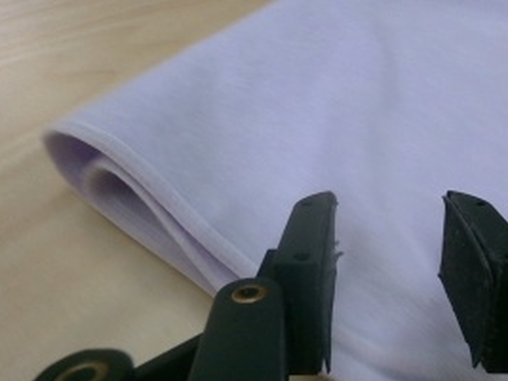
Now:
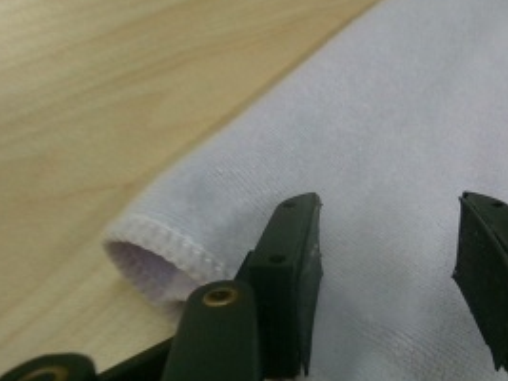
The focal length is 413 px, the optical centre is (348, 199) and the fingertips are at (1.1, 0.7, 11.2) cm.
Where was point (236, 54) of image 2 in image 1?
[188, 7]
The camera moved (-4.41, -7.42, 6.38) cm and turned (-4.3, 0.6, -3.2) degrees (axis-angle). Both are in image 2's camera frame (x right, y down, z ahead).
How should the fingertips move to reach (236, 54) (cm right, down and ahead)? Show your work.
Match in image 1: (188, 7)
Lens distortion: small
With the camera's turn undone = (188, 7) rotated by (4.3, -0.6, 3.2) degrees = (189, -42)
Disparity in y = -42 - 54 = -96 px
Pixels from centre = -42 - 199 = -241 px
Depth = (focal length * move down - pixels from centre * move ahead) / disparity = (413 * (-7.42) - (-241) * 6.38) / (-96) = (-3064.46 - (-1537.58)) / (-96) = -1526.88 / (-96) = 15.9 cm
Right of the camera = (x - centre x) * depth / focal length = (236 - 348) * 15.9 / 413 = -4.3 cm
Down from the camera = (y - centre y) * depth / focal length = (54 - 199) * 15.9 / 413 = -5.6 cm
From the fingertips = (right, down, depth) - fingertips = (-4.3, -5.6, 15.9) - (1.1, 0.7, 11.2) = (-5.4, -6.3, 4.7) cm
Is that point where the fingertips would close? no
